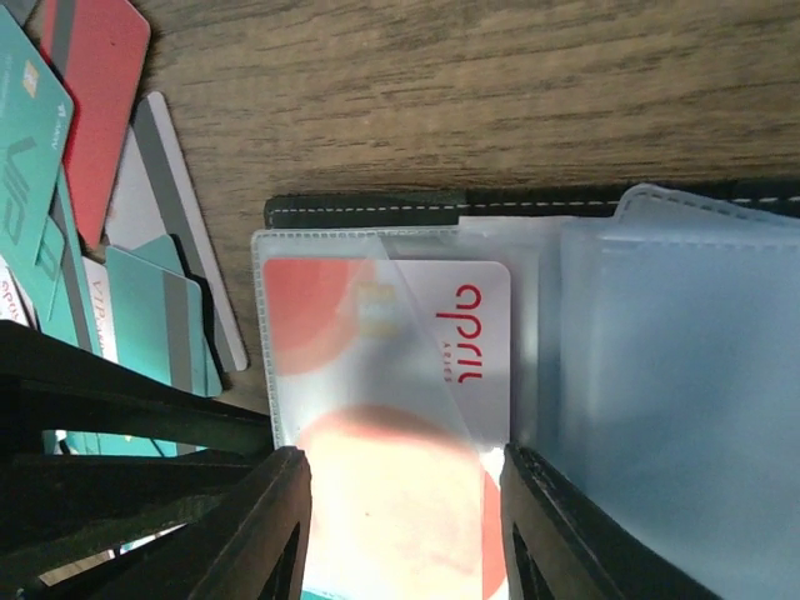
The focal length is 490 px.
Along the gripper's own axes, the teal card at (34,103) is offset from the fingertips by 13.5 cm to the left, 6.2 cm up and 11.6 cm forward.
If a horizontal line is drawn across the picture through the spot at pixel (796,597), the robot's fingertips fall above it.
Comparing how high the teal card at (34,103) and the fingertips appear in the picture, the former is higher.
